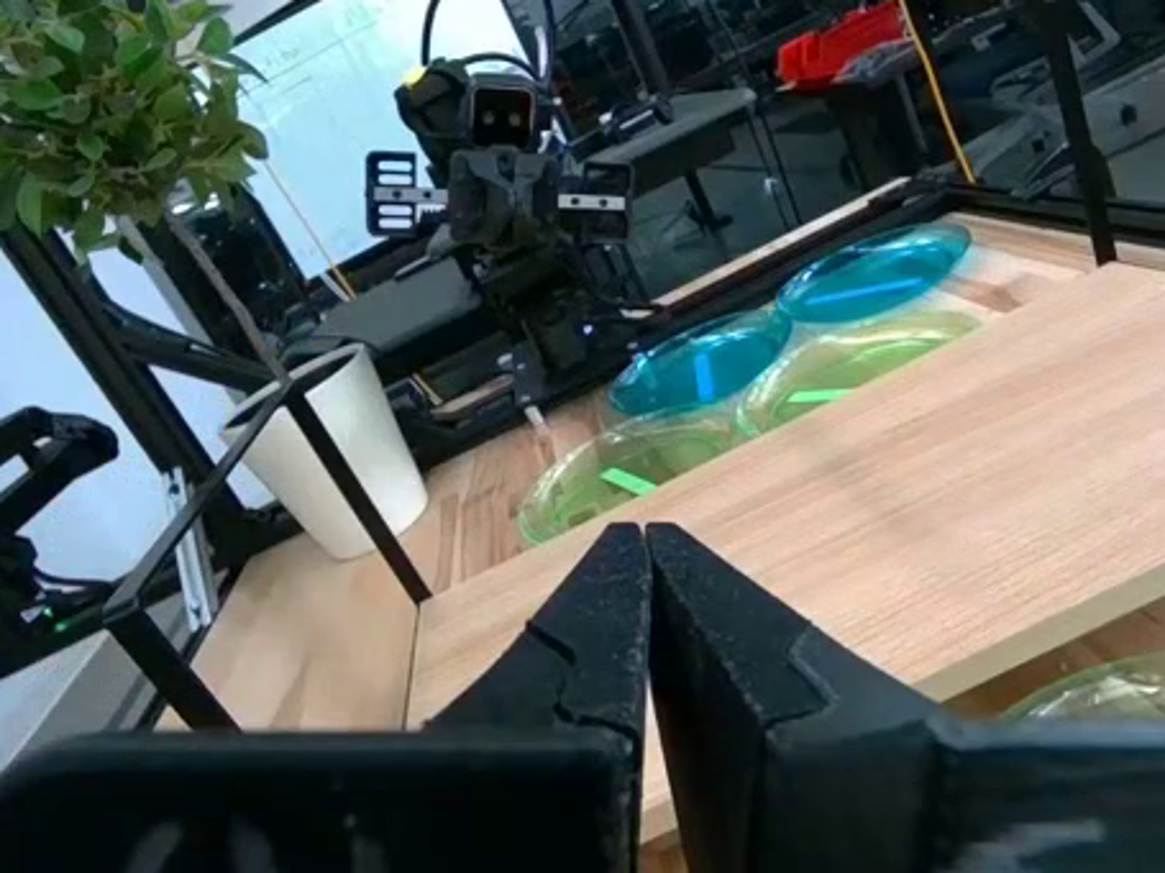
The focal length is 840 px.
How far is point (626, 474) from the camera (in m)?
0.576
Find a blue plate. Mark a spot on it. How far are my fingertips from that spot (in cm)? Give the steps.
Where the fingertips would meet: at (651, 555), depth ≈ 10.9 cm
Blue plate: at (879, 272), depth ≈ 67.8 cm
Ahead = object depth - fingertip depth = 67.8 - 10.9 = 56.9 cm
Right of the fingertips ≈ 24.1 cm
Down from the fingertips ≈ -13.3 cm
Distance = √(ahead² + right² + down²) = √(56.9² + 24.1² + (-13.3)²) = 63.2 cm
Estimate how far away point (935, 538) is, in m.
0.304
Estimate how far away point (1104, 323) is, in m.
0.379
